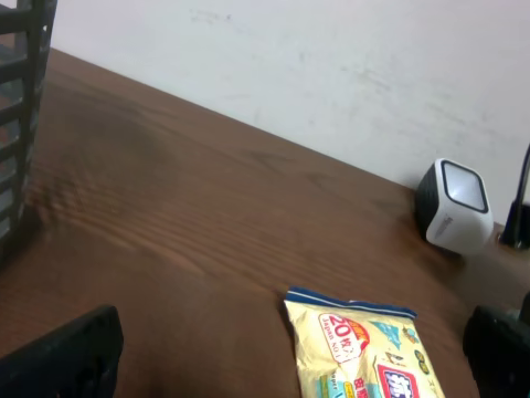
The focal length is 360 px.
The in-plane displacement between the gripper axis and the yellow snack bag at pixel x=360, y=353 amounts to 5 cm to the right and 14 cm down.
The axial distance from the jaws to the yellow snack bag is 11 cm.
